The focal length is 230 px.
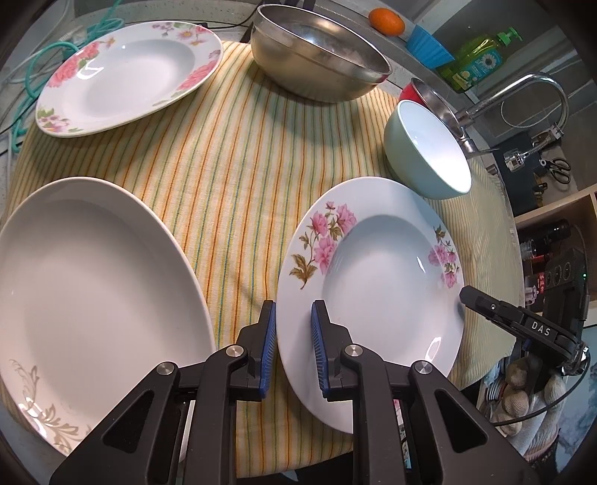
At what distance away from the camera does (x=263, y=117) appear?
170mm

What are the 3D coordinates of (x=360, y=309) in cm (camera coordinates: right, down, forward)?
(4.7, 4.5, 15.7)

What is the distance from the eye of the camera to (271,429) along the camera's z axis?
11.8cm

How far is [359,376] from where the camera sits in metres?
0.07

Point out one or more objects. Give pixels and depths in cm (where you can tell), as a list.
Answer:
- white plate (93, 291)
- striped cloth (224, 187): 14.6 cm
- steel bowl (317, 56): 12.4 cm
- blue bowl (425, 149): 21.2 cm

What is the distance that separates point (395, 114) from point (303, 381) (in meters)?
0.22

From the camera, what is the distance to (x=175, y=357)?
10.6cm

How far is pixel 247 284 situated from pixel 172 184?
8.2cm

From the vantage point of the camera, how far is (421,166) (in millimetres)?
158

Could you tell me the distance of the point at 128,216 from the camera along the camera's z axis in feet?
0.32

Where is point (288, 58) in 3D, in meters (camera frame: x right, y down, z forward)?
(-0.004, -0.146, 0.133)

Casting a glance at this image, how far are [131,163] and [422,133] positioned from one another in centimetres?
27.7

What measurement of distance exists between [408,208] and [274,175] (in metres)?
0.12

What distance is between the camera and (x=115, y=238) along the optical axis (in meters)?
0.10

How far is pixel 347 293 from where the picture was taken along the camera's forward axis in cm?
15.5

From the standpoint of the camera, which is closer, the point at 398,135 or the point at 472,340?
the point at 398,135

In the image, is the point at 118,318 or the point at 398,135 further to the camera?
the point at 398,135

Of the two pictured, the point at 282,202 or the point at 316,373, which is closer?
the point at 316,373
